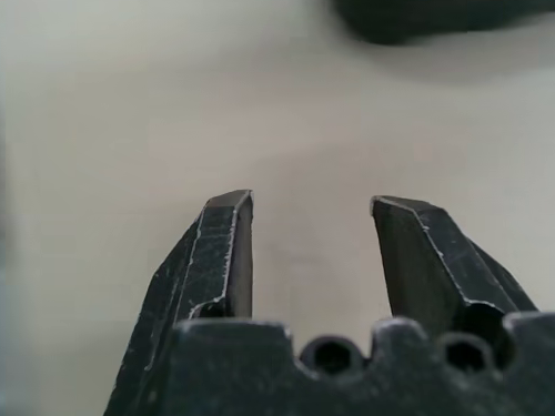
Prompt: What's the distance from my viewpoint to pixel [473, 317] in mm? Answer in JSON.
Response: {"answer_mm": 64}

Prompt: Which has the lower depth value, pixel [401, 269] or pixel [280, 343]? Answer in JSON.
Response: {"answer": "pixel [280, 343]"}

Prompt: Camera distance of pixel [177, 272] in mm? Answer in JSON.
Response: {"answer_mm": 70}

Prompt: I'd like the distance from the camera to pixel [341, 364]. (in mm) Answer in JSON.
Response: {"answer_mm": 61}

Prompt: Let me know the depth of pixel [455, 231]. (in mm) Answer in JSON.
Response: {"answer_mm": 75}

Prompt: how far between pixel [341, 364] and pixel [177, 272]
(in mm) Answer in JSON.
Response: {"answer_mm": 29}

